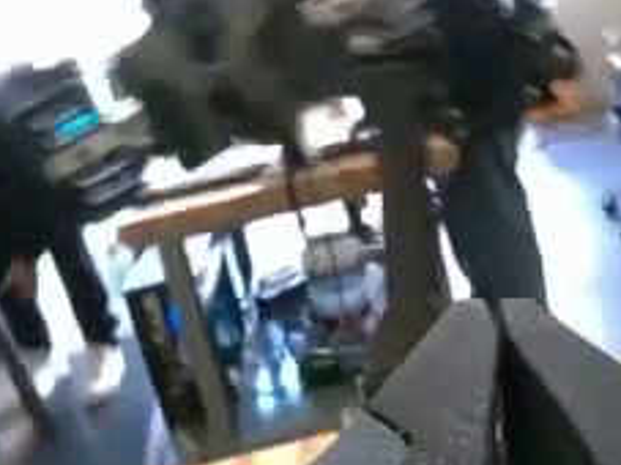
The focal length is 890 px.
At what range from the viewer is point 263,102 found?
344mm

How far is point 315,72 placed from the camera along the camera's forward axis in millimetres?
374

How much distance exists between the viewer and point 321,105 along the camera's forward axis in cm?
37.8

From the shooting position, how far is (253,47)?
351 millimetres

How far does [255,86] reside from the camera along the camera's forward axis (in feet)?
1.130

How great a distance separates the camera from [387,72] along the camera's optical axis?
1.308 ft

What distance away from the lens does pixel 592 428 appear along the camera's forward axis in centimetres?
7.0

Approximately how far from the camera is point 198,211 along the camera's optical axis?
2.071m

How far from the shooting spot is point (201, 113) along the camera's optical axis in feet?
1.148

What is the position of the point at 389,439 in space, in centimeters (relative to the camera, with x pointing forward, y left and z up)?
(7.0, -0.6, -1.6)
